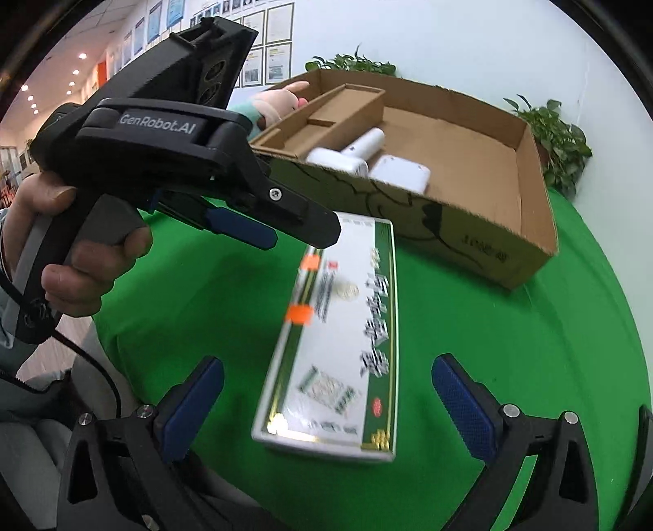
nearest to cam (the plush pig at pixel [274, 102]|the cardboard box at pixel [482, 237])	the cardboard box
est. distance the cardboard box at pixel [482, 237] to the plush pig at pixel [274, 102]	0.311 meters
d(pixel [453, 337], pixel [381, 233])	0.097 meters
